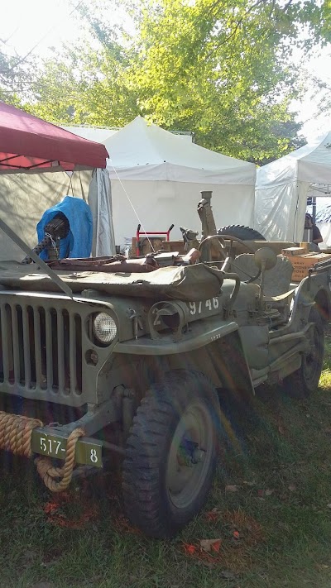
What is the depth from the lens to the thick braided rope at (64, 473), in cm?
254.5
